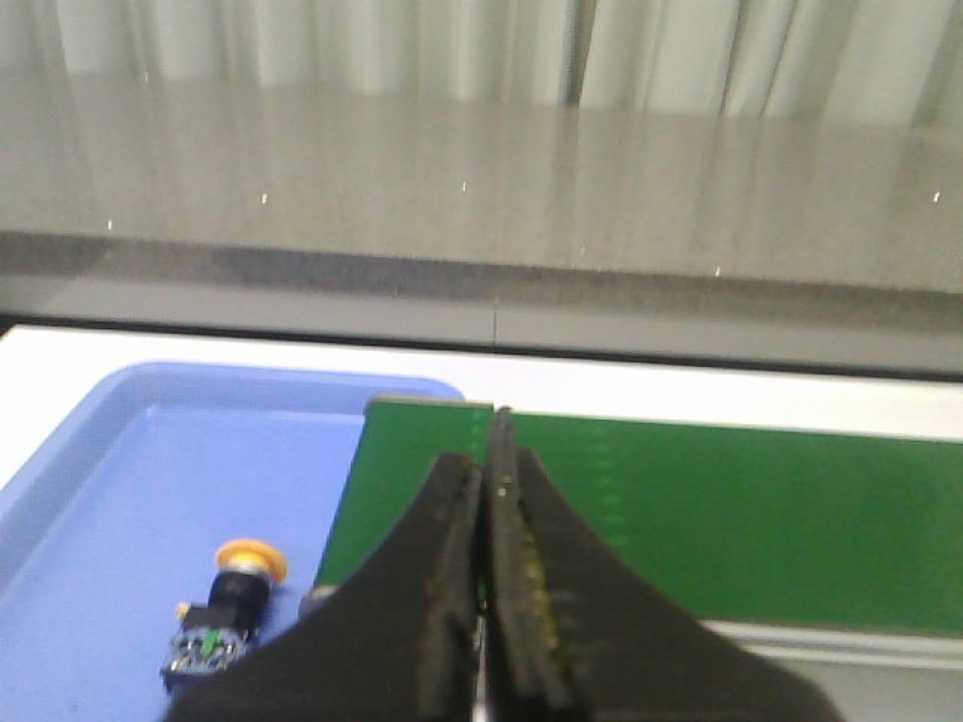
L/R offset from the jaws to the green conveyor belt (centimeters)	right: 15.2
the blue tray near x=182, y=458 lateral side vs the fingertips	left
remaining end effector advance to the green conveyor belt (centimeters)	21.6
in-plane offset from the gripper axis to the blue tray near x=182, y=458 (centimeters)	left: 19.3, then down: 17.9
